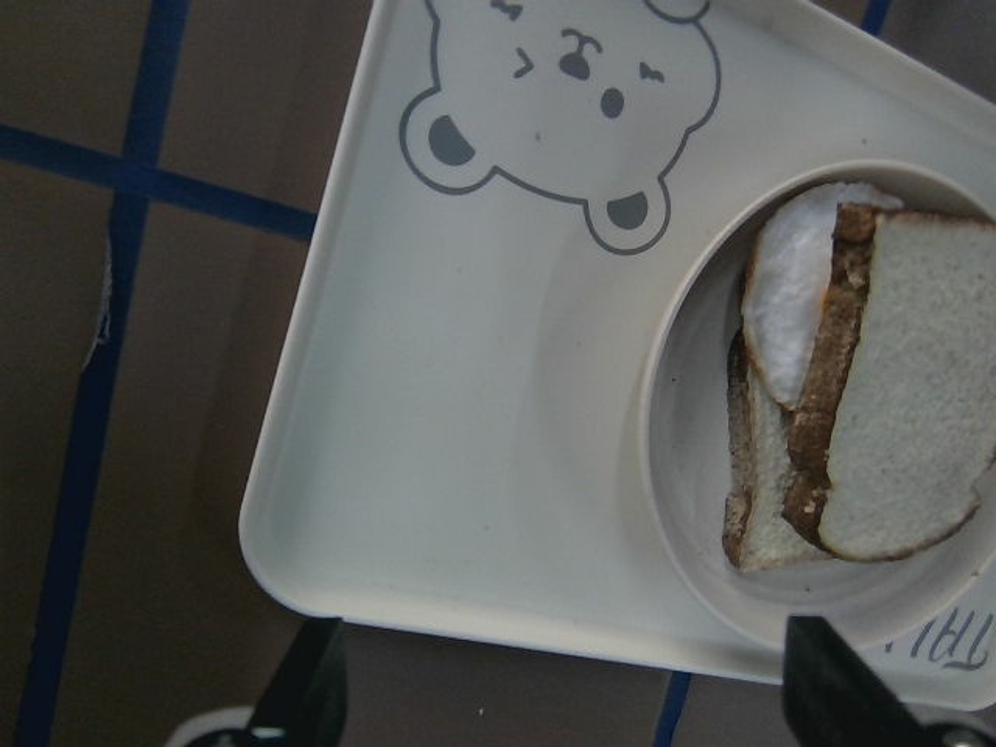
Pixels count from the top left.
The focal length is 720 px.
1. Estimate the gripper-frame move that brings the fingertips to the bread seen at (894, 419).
right: 5.1 inches, up: 1.2 inches, forward: 4.3 inches
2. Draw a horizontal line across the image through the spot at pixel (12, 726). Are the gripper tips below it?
no
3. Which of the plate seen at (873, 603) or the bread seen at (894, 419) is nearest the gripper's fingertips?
the bread
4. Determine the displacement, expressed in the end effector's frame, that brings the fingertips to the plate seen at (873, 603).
right: 6.2 inches, down: 2.6 inches, forward: 6.5 inches
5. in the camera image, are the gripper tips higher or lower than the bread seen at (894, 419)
lower
